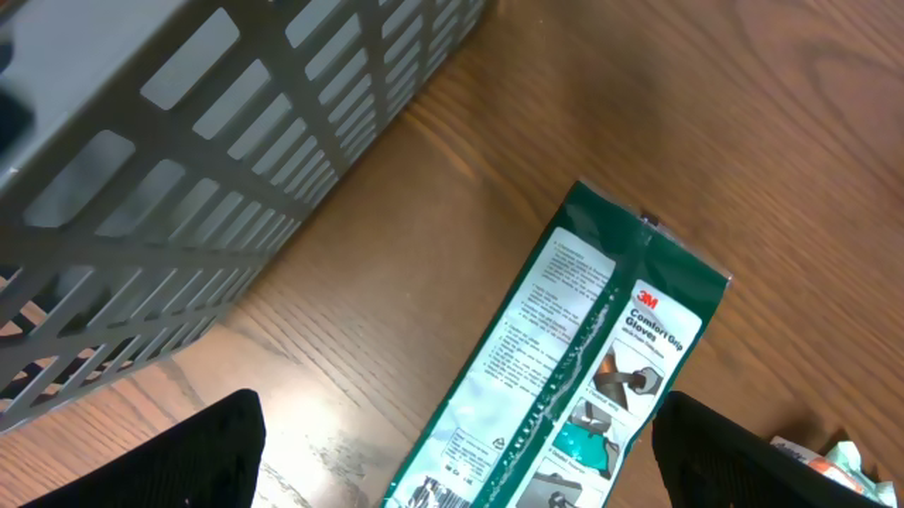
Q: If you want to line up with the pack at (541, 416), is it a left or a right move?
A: right
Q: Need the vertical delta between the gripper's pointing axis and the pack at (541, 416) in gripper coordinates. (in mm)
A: 170 millimetres down
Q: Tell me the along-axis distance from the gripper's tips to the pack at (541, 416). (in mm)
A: about 166 millimetres
